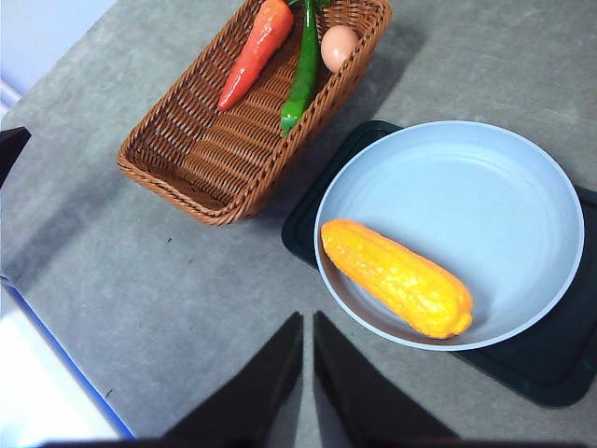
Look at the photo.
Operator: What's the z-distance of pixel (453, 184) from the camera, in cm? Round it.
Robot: ~37 cm
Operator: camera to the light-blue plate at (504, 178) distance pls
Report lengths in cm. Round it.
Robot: ~35 cm
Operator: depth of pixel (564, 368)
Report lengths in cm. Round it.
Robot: ~28 cm
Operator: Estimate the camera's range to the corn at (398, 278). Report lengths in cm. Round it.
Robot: ~30 cm
